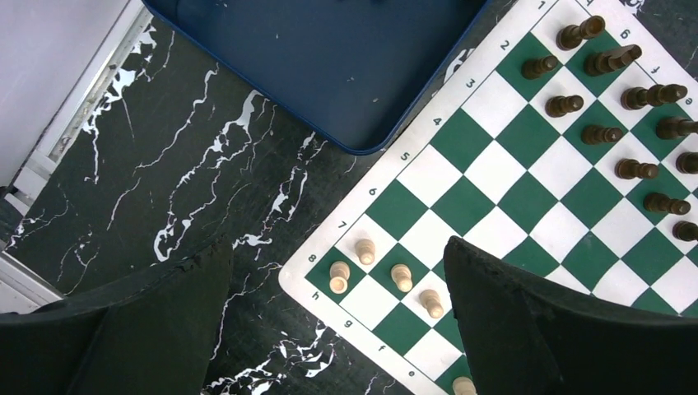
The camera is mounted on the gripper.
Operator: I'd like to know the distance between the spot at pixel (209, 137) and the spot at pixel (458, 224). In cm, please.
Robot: Looks like 21.1 centimeters.
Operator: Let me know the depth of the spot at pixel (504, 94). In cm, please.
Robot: About 27.0 centimeters from the camera.
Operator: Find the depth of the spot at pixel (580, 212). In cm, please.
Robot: Roughly 28.4 centimeters.
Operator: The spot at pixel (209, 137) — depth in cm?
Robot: Its depth is about 28.0 centimeters.
